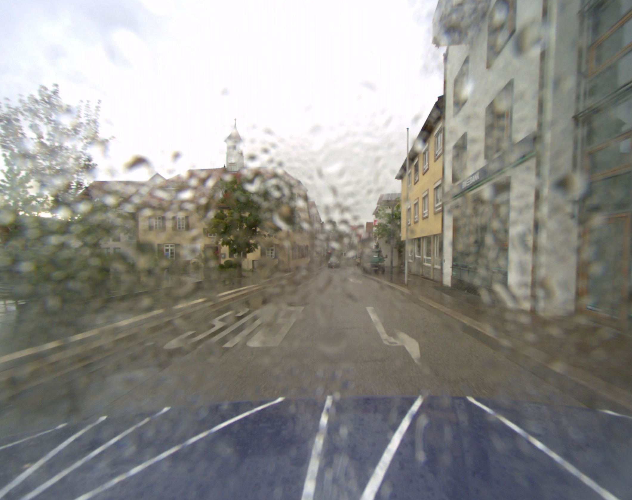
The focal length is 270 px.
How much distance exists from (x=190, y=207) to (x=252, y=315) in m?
24.8

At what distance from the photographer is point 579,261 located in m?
5.81

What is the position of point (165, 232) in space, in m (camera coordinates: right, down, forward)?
(-16.18, -1.86, 30.51)

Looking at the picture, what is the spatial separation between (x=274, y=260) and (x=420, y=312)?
22.3 m

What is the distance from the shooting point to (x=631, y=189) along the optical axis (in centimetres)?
465

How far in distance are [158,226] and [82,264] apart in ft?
82.7

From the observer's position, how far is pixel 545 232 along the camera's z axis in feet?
19.8

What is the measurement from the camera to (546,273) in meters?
6.00

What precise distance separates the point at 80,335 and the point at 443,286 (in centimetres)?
1426

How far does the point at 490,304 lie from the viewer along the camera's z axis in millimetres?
8376

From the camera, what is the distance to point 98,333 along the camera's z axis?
6015 millimetres

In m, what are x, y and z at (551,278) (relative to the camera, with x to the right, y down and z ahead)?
(5.48, 0.66, 5.97)

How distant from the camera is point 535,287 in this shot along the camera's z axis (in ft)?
20.4

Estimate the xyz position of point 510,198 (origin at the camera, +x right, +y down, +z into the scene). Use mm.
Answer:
(5601, -1452, 7527)

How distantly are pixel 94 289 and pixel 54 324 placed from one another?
2.42m

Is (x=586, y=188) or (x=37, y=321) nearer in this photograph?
(x=586, y=188)

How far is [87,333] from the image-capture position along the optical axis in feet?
19.6

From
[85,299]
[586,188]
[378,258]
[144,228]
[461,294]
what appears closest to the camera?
[586,188]

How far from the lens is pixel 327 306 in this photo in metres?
9.30

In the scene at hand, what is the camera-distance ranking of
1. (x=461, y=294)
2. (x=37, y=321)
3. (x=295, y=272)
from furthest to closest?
(x=295, y=272) > (x=461, y=294) > (x=37, y=321)

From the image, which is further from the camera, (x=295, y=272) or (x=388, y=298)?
(x=295, y=272)

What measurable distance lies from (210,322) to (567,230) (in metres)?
9.22

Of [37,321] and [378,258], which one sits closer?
[37,321]
